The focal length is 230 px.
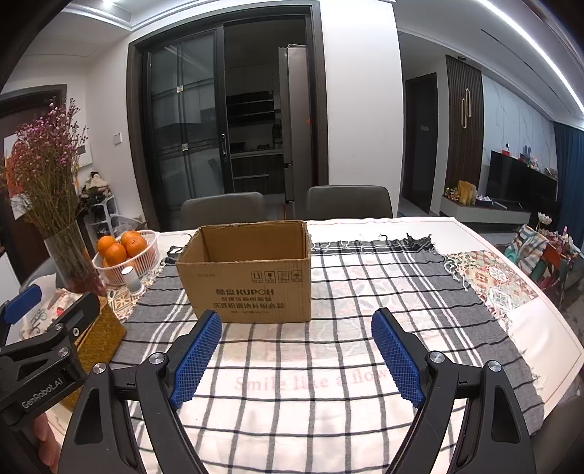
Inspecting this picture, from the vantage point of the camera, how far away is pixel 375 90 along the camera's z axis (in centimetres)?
123.2

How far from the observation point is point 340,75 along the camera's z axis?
1185 millimetres

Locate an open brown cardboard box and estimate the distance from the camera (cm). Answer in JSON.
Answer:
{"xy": [248, 275], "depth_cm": 35.4}

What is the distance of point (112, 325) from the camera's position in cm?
33.4

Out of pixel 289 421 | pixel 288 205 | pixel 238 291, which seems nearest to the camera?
pixel 289 421

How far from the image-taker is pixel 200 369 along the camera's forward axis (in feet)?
0.28

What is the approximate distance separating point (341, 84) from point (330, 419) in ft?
5.63

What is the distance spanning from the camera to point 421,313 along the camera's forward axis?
408 mm

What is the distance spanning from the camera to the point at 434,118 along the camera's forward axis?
7.337ft

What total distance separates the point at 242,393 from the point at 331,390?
0.451 feet

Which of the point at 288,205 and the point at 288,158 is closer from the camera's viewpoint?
the point at 288,158

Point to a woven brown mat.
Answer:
(99, 337)

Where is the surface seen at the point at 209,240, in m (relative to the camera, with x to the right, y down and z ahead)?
(-0.193, -0.023, 0.481)

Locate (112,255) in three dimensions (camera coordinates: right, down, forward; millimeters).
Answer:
(-510, 13, 477)

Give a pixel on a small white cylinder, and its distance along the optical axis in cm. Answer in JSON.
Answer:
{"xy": [132, 279], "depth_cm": 47.8}

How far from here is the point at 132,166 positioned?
4.611ft

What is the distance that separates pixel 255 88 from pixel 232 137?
3.076ft

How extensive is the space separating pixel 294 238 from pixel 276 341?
0.706 feet

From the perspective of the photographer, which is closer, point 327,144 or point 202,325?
point 202,325

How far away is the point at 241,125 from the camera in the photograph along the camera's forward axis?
324.5 cm
